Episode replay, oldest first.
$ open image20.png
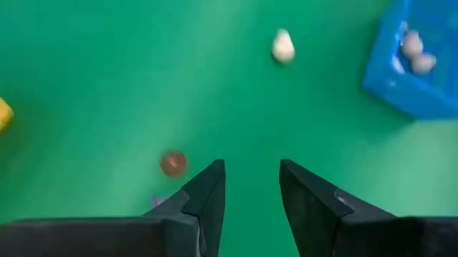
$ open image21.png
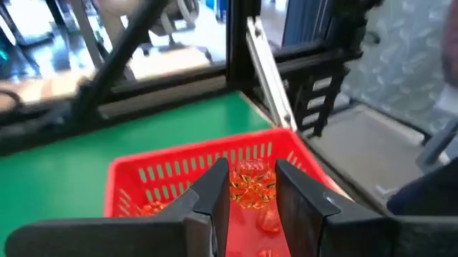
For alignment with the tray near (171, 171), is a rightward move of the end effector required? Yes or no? no
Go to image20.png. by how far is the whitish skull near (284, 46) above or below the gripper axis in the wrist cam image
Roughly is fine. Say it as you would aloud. up six centimetres
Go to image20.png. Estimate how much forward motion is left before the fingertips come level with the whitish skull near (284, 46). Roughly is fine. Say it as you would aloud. seventeen centimetres
